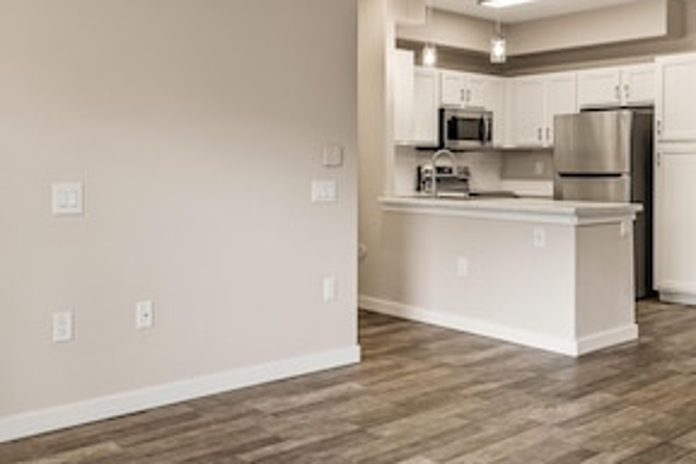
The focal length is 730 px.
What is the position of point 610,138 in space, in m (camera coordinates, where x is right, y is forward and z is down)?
(2.30, 6.57, -0.84)

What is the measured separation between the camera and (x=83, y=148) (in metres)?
3.24

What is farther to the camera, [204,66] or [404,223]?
[404,223]

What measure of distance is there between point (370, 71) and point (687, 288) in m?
3.29

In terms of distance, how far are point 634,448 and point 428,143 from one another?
12.2 feet

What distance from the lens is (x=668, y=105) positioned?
6.48 meters

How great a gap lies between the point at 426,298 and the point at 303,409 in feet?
7.11

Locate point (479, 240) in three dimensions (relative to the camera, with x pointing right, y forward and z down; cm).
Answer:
(91, 523, 4)

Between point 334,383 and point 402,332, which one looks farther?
point 402,332

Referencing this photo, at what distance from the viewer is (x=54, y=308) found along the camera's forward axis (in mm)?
3222

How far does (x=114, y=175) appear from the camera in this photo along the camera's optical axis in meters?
3.36

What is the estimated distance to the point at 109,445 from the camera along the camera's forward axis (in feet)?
10.3

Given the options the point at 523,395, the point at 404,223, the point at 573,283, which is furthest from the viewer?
the point at 404,223

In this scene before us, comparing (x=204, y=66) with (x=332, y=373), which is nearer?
(x=204, y=66)

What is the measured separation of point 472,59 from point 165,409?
5294 mm

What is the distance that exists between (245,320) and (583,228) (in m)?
2.21

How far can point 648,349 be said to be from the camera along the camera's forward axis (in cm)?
499

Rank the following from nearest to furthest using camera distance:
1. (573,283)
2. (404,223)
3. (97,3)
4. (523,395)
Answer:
(97,3) → (523,395) → (573,283) → (404,223)

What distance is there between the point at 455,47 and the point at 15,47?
15.8 feet

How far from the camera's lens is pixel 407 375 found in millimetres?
4277

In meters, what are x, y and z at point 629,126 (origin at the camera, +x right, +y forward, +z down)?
(2.43, 6.47, -0.93)

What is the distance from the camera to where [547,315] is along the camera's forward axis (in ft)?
16.0

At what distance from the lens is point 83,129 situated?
10.6ft
